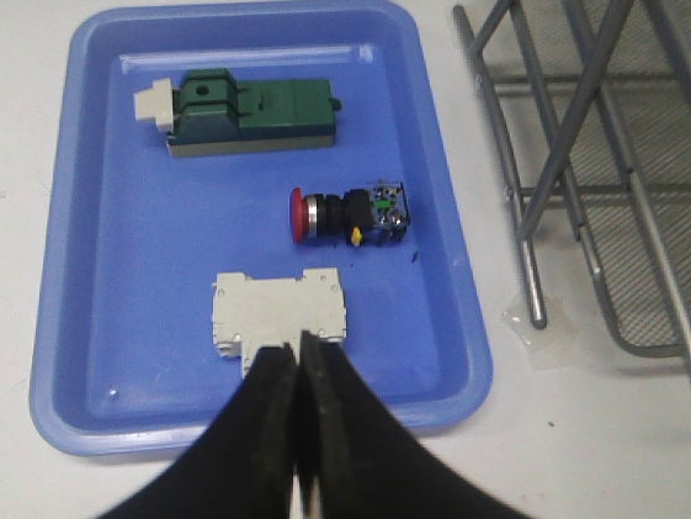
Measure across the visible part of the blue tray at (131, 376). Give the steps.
Actual size ≈ 26.5 cm
Opposite edges: (47, 236), (454, 203)
Size in pixels = √((454 - 47)² + (236 - 203)²) = 408 px
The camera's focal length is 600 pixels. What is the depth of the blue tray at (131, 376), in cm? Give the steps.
Depth = focal length × actual size / size in pixels = 600 × 26.5 / 408 = 39.0 cm
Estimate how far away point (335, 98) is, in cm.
47.3
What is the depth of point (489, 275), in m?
0.412
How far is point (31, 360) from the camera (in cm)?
38.0
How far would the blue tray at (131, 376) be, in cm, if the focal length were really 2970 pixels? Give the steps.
Depth = focal length × actual size / size in pixels = 2970 × 26.5 / 408 = 192.9 cm
